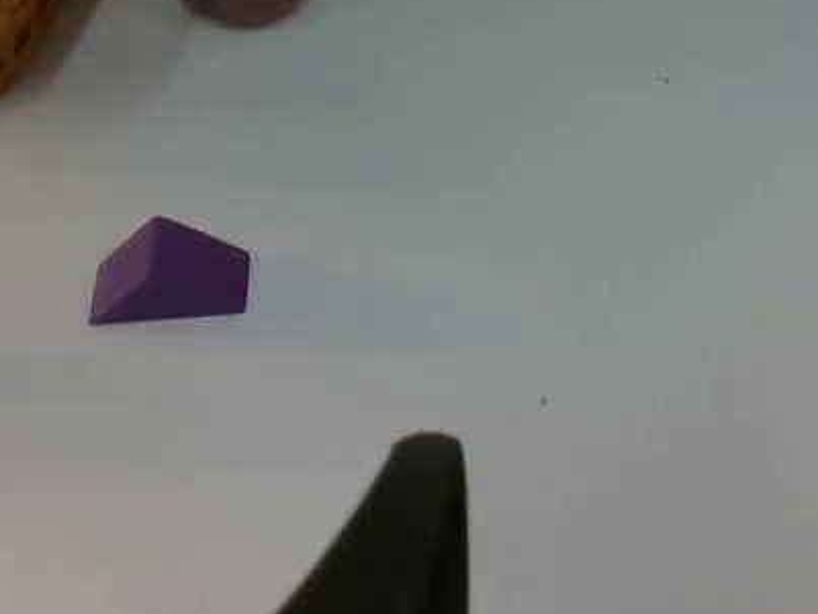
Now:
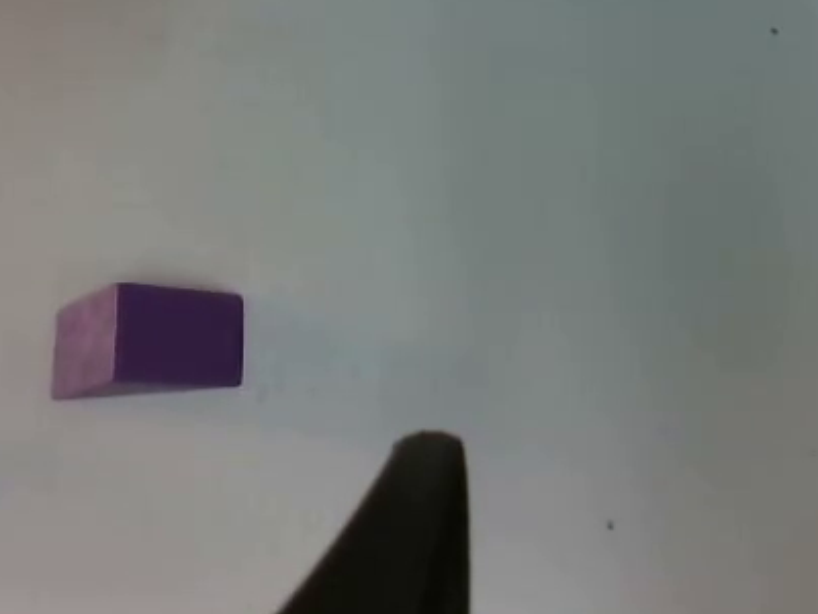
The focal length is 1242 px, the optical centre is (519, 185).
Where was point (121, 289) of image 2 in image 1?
[158, 222]
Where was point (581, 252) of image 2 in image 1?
[522, 222]
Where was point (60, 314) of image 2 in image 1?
[102, 263]
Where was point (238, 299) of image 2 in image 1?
[246, 255]
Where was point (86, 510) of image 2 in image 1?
[110, 403]
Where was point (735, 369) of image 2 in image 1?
[644, 295]
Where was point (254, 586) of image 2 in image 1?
[248, 453]
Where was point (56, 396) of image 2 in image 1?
[92, 321]
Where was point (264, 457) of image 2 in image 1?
[261, 363]
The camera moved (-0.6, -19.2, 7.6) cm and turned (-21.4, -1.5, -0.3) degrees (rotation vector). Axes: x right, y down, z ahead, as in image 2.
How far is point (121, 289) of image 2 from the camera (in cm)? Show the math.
Same point in image 1: (158, 222)
Lens distortion: small
Without the rotation = (158, 222) rotated by (21.4, 1.5, 0.3) degrees = (173, -260)
Parallax in y = -260 - 289 = -549 px
Pixels from centre = -260 - 185 = -445 px
Depth = (focal length * move down - pixels from centre * move ahead) / parallax = (1242 * (-19.2) - (-445) * 7.6) / (-549) = (-23846.4 - (-3382)) / (-549) = -20464.4 / (-549) = 37.3 cm
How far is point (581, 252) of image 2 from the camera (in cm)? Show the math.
Same point in image 1: (522, 222)
Lens distortion: small
Without the rotation = (522, 222) rotated by (21.4, 1.5, 0.3) degrees = (557, -260)
Parallax in y = -260 - 252 = -512 px
Pixels from centre = -260 - 185 = -445 px
Depth = (focal length * move down - pixels from centre * move ahead) / parallax = (1242 * (-19.2) - (-445) * 7.6) / (-512) = (-23846.4 - (-3382)) / (-512) = -20464.4 / (-512) = 40.0 cm
